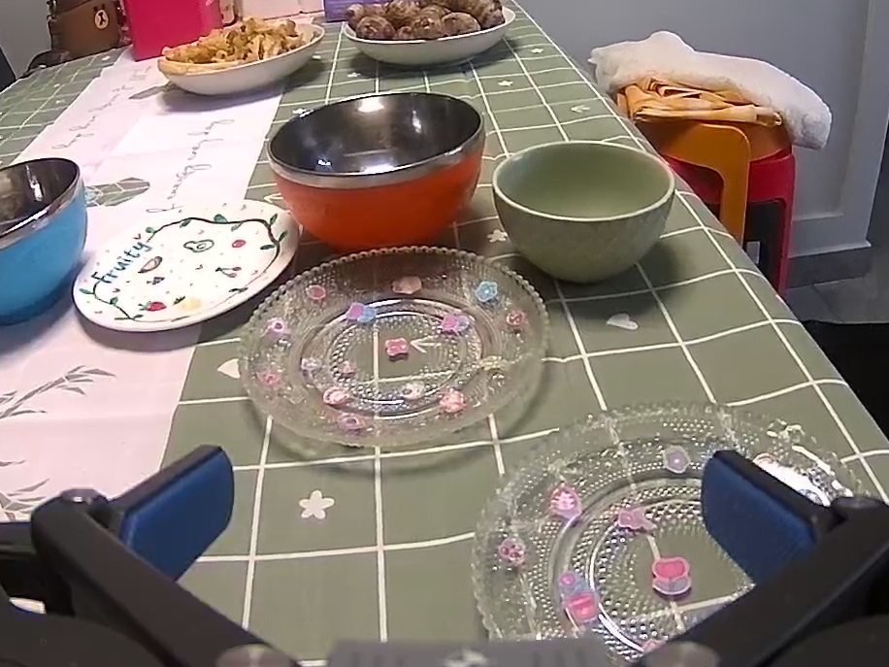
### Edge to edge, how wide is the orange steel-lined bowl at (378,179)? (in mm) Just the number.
116

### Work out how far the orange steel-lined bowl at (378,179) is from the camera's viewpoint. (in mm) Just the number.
374

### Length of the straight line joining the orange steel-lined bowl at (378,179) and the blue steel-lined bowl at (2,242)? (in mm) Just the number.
223

